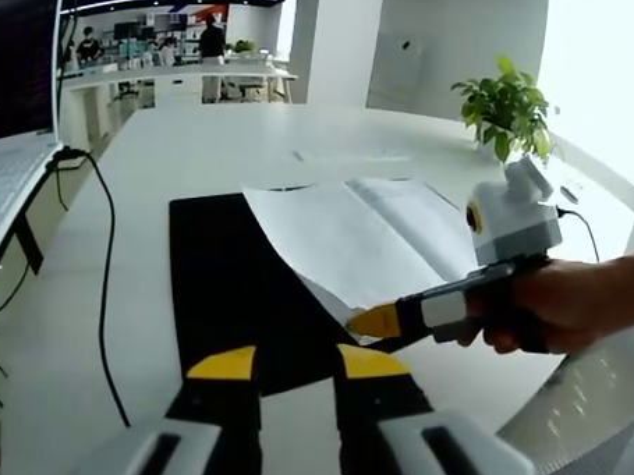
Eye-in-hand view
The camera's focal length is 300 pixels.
(1) Between the spot at pixel (315,75) and the spot at pixel (376,116), which is nearer the lens?
[A] the spot at pixel (315,75)
[B] the spot at pixel (376,116)
Solution: [B]
(2) the depth at the spot at pixel (293,60)?
[A] 2.81 m
[B] 1.13 m
[C] 0.71 m
[D] 1.78 m
Solution: [A]
(3) The spot at pixel (375,70) closer than the spot at pixel (415,50)?
[A] No
[B] Yes
Solution: [A]
(4) What's farther from the viewpoint: the spot at pixel (432,197) or the spot at pixel (332,9)?
[A] the spot at pixel (332,9)
[B] the spot at pixel (432,197)
Solution: [A]
